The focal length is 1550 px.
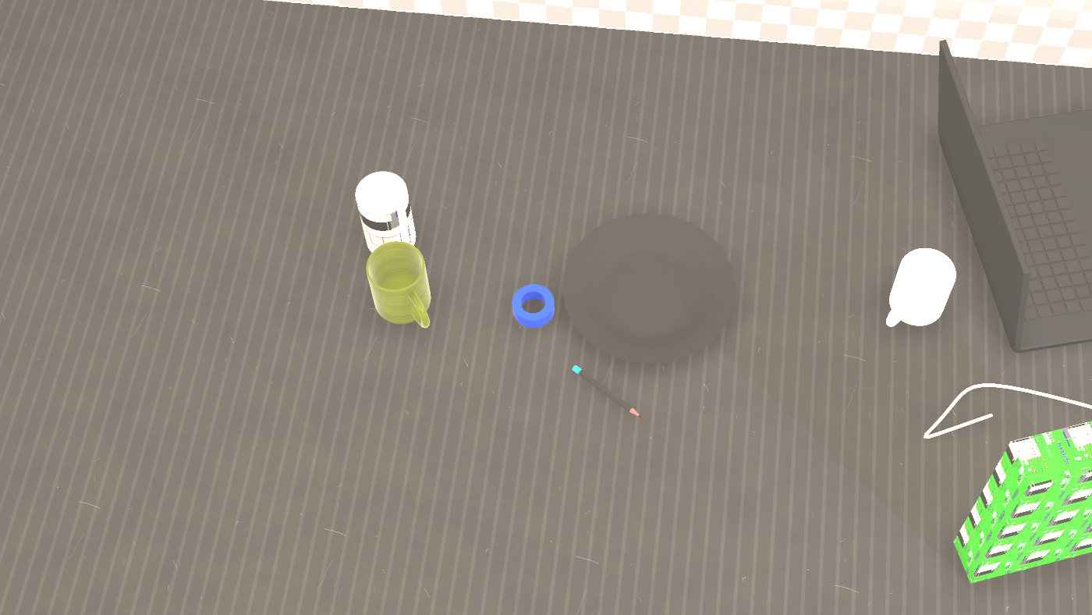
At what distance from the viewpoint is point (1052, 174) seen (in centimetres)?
208.2

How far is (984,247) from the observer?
78.10 inches

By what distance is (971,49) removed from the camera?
2454 mm

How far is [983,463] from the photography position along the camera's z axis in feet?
6.22

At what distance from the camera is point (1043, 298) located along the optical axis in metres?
1.99

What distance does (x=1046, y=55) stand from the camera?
244.3 centimetres

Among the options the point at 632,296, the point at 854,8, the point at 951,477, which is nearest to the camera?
the point at 951,477

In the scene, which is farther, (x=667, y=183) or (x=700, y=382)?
(x=667, y=183)

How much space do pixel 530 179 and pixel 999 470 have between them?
0.77m

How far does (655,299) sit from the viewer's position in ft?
6.61

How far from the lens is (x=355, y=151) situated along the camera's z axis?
214.6 cm

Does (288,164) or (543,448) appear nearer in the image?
(543,448)

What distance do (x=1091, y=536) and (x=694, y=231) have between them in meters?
0.62

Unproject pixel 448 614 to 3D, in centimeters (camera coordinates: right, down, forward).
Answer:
(-11.4, 36.0, 182.2)

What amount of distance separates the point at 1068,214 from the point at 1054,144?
112 millimetres

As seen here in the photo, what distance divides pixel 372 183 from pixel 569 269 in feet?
0.91

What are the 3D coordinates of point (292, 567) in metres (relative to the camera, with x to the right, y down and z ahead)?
(-0.303, 0.310, 1.856)
